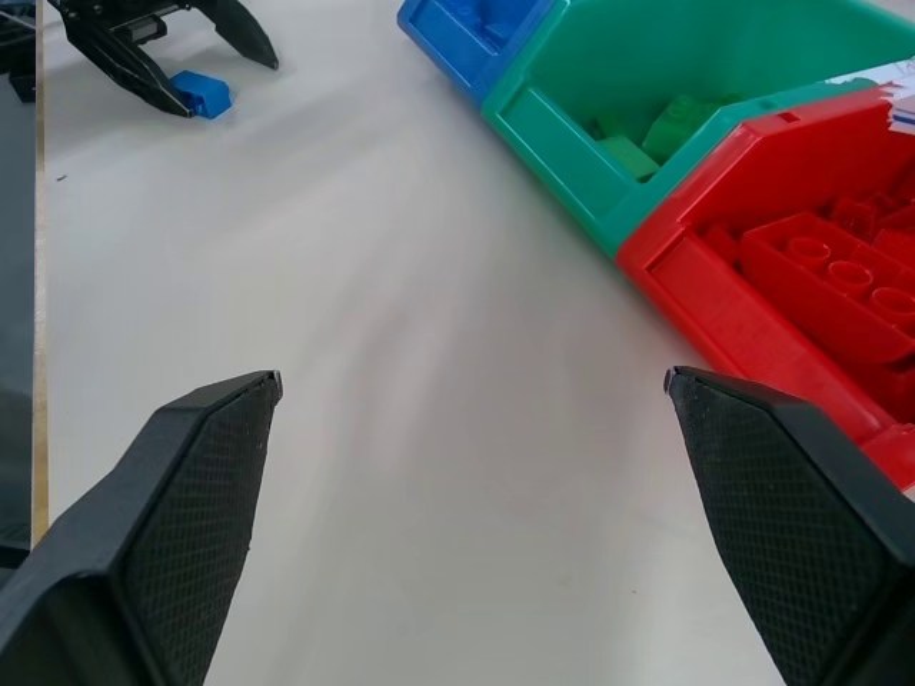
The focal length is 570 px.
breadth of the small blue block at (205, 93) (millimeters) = 22
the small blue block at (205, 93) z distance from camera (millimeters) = 309
